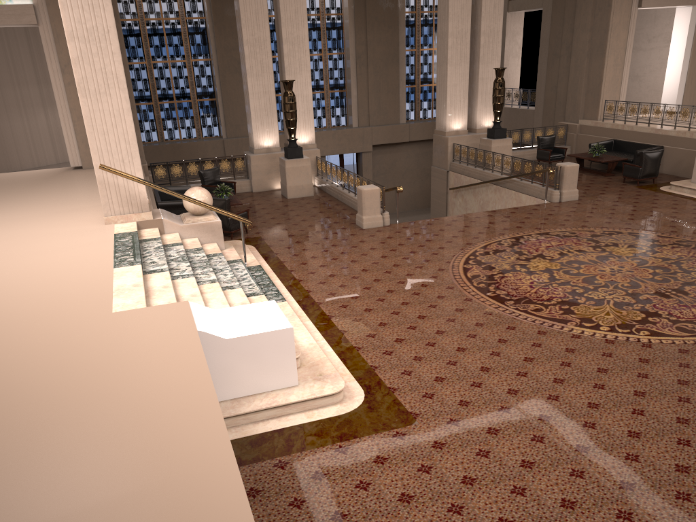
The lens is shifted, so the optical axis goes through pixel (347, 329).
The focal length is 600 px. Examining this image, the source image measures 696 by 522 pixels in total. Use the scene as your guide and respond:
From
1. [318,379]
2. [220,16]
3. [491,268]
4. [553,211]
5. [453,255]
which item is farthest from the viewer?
[220,16]

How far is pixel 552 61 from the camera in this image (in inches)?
791

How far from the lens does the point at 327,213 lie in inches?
542

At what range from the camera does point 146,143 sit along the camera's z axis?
21.9 m

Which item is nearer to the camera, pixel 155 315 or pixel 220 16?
pixel 155 315

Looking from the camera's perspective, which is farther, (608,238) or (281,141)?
(281,141)

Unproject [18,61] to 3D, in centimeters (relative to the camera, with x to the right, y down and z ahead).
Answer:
(-1088, -886, 1978)

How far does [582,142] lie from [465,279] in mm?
12183

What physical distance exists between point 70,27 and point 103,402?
6571mm

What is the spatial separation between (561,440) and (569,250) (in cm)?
593

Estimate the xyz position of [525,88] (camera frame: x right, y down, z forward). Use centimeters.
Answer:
(774, -1056, 2617)

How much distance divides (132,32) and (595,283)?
61.0ft

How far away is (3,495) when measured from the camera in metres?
3.54

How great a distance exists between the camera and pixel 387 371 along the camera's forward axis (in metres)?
6.75

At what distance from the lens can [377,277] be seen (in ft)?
31.5

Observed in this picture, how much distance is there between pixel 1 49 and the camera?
768 inches

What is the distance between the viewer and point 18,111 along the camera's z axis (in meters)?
20.3

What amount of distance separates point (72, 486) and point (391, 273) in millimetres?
6855

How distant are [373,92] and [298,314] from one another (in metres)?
17.6

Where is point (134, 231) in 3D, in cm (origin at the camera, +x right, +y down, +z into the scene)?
(-324, -150, 911)

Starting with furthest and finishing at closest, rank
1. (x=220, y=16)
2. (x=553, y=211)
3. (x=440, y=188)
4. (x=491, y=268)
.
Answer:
(x=220, y=16) > (x=440, y=188) > (x=553, y=211) > (x=491, y=268)

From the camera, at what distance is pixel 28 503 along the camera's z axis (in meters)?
3.47

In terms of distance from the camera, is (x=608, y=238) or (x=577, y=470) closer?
(x=577, y=470)
